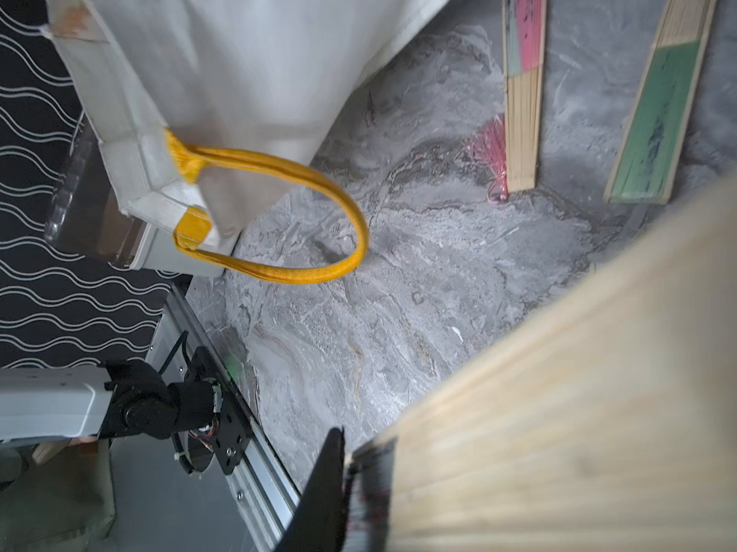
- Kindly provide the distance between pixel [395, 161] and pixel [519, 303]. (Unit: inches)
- Approximately 7.9 in.
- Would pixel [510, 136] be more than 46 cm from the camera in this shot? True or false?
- False
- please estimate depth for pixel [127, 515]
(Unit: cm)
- About 59.3 cm.
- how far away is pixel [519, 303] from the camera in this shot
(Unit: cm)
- That's 25.0 cm.
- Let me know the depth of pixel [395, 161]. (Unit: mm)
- 355 mm, roughly.
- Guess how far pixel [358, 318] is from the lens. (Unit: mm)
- Estimated at 349 mm.
